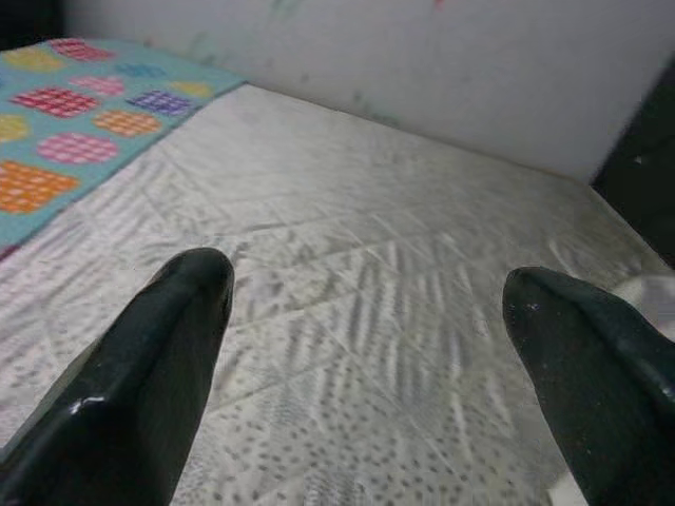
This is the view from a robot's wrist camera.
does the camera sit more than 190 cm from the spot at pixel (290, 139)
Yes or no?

no

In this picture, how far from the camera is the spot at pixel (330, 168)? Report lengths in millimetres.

987

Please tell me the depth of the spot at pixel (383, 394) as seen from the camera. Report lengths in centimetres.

49.6

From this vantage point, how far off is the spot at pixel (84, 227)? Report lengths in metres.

0.604

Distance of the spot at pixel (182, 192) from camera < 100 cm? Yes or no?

yes

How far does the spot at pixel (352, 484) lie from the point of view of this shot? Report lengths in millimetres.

400

